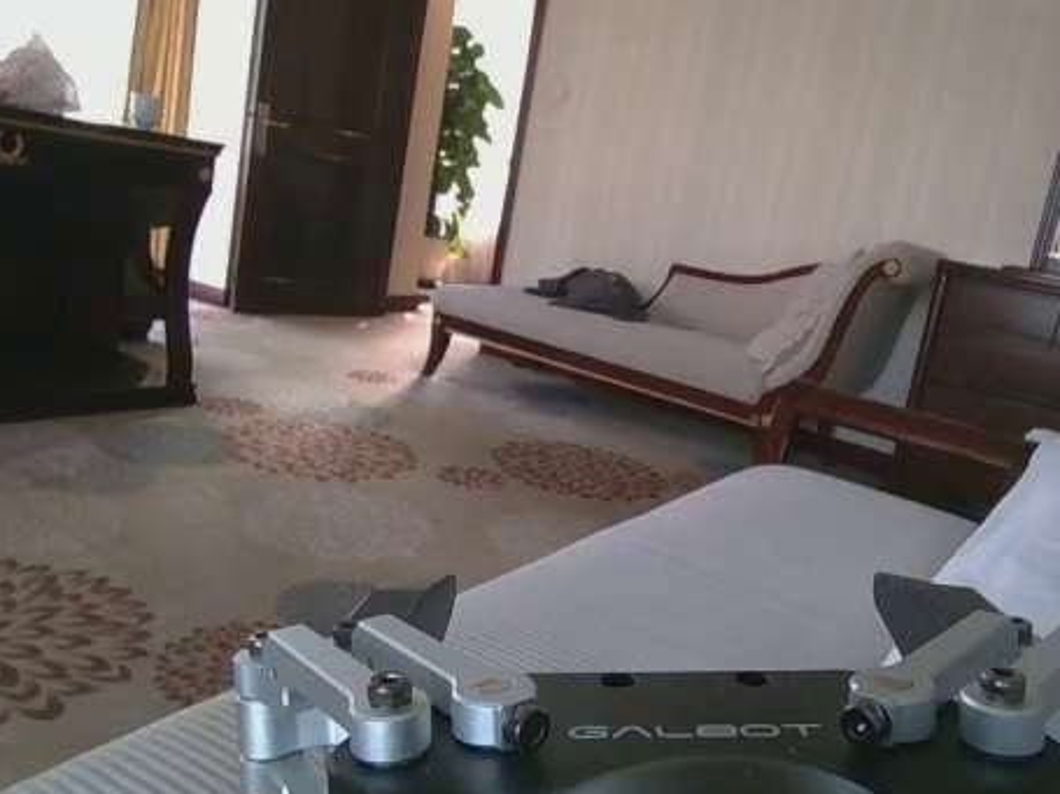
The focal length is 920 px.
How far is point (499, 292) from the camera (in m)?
3.77
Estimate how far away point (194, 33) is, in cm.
440.6
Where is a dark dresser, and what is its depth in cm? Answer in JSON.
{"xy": [31, 236], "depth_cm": 264.1}
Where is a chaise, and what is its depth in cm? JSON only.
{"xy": [723, 341], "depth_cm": 350.6}
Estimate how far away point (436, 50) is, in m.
4.96
